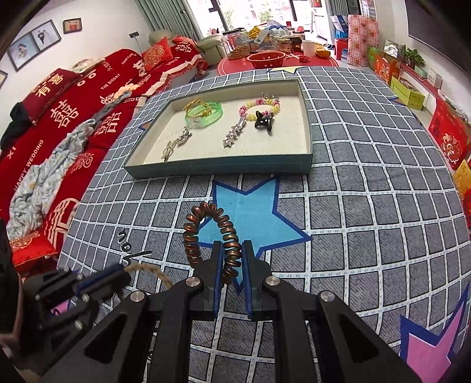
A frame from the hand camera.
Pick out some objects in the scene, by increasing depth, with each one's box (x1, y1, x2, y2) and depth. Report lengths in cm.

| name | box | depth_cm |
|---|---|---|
| shallow white box | [124, 80, 312, 178] | 22.5 |
| silver hair clip | [223, 117, 246, 148] | 26.2 |
| silver hair clip | [161, 126, 193, 162] | 29.6 |
| yellow hair tie | [183, 98, 212, 118] | 31.4 |
| green bracelet | [185, 102, 223, 128] | 32.7 |
| red plastic basket | [247, 51, 286, 69] | 68.0 |

